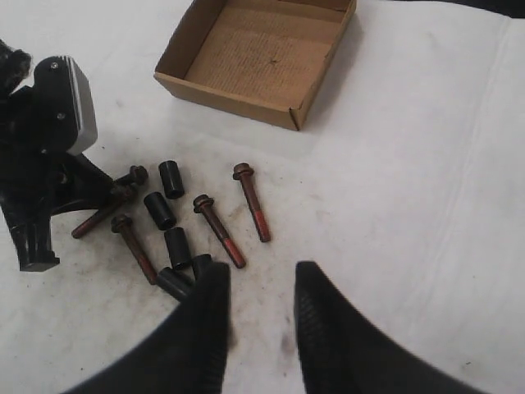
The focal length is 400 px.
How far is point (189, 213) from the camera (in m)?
0.377
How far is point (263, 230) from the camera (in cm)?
34.5
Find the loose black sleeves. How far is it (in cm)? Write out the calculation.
Location: (171, 177)
Edges: (166, 161), (176, 198)
Span in the image = √((176 − 166)² + (198 − 161)²) = 38 px
Physical span ≈ 3.6 cm
Depth = focal length × physical span ÷ span in the image = 400 × 3.6 ÷ 38 = 37.9 cm
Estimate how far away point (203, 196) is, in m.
0.363
